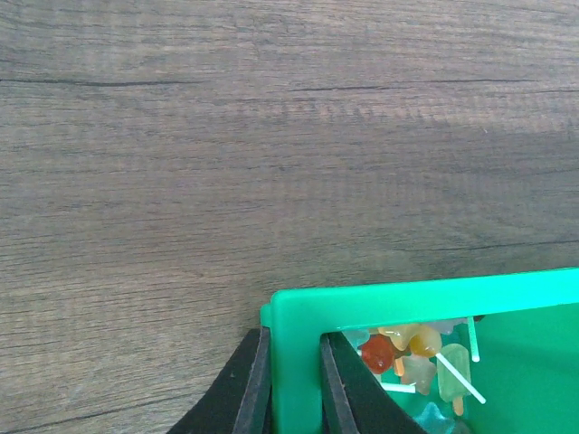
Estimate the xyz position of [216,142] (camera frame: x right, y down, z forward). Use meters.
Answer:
(-0.035, -0.035, 0.161)

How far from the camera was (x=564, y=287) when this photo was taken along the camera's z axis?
0.335 feet

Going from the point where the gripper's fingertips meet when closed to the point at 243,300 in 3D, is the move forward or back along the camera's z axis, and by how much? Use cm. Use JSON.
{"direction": "forward", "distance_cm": 5.9}

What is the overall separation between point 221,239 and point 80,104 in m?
0.082

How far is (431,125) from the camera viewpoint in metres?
0.194

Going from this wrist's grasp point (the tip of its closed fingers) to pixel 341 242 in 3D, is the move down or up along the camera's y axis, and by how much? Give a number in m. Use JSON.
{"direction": "up", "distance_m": 0.024}

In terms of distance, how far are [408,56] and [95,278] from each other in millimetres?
192

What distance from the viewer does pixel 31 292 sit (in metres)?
0.133

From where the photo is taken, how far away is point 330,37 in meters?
0.185

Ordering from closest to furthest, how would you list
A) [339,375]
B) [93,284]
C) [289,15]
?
[339,375] → [93,284] → [289,15]

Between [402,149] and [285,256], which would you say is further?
[402,149]

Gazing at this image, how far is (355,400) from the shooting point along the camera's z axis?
5.7 centimetres

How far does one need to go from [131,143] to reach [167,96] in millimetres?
27

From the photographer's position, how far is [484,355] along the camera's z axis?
16.8 cm

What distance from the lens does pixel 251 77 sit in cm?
17.0

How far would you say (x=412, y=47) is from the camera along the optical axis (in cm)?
19.9

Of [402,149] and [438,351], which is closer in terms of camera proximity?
[438,351]

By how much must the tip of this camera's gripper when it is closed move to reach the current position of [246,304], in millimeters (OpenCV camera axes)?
(-21, 2, 59)

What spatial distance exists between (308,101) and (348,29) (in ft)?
0.166

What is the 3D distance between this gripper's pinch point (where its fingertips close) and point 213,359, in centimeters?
6.6

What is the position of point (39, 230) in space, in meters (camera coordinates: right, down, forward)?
(-0.099, 0.004, 0.137)

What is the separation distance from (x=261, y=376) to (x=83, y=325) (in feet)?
0.341

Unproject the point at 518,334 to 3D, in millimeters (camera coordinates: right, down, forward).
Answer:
(98, 50, 152)

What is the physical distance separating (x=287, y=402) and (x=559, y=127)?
0.243 meters

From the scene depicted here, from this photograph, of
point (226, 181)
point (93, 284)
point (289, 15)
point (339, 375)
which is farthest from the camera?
point (289, 15)

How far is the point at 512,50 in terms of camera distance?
0.220 metres
